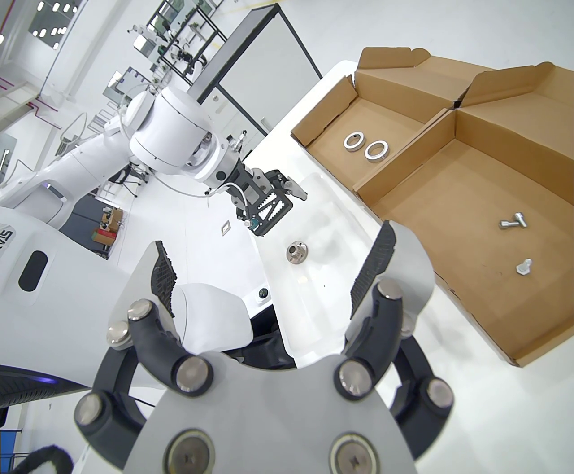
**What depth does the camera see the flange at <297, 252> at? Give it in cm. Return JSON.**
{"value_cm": 49.7}

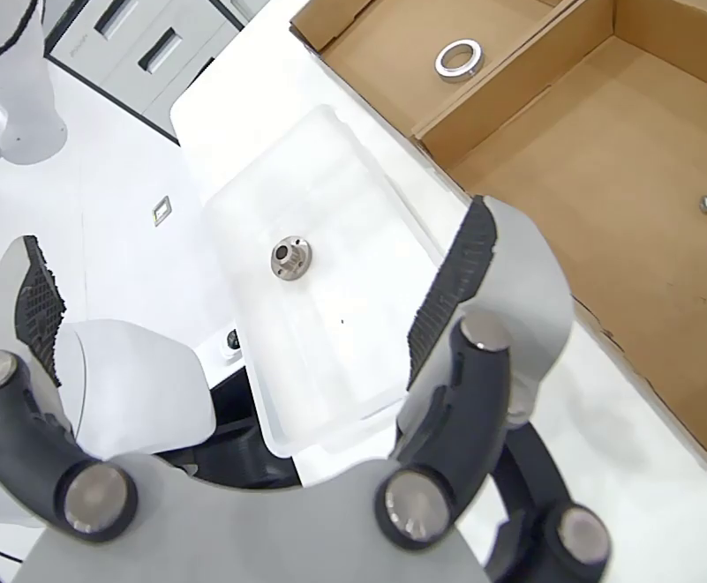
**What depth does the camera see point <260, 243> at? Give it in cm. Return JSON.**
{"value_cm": 55.7}

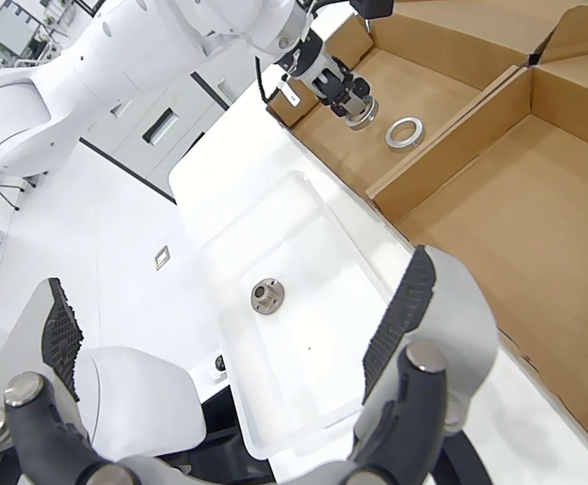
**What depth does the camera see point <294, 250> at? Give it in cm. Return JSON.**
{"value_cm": 53.6}

